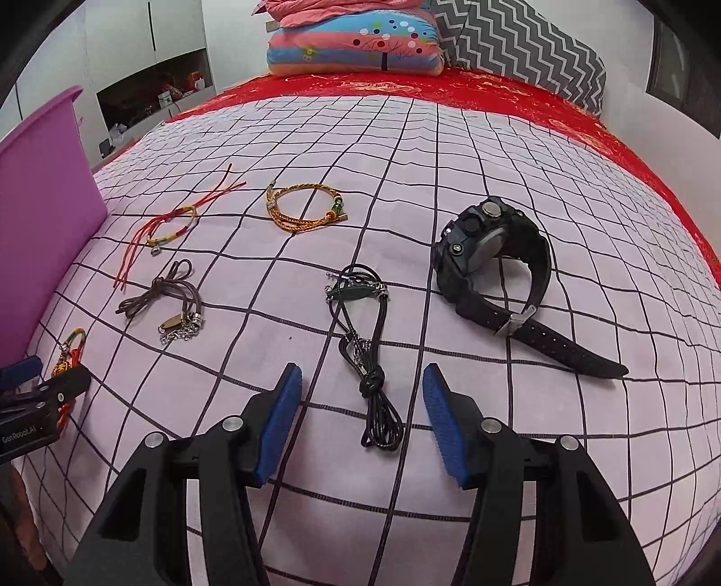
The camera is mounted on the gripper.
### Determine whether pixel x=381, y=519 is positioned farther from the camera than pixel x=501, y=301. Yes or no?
No

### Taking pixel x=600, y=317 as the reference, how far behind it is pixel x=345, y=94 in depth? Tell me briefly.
Roughly 0.326 m farther from the camera.

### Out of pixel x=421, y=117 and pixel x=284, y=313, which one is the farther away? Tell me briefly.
Pixel x=421, y=117 is the more distant one.

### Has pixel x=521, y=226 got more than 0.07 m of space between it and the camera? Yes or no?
Yes

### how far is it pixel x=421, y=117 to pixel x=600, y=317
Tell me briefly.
roughly 0.369 m

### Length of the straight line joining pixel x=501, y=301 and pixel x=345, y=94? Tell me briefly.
The distance is about 0.562 m.

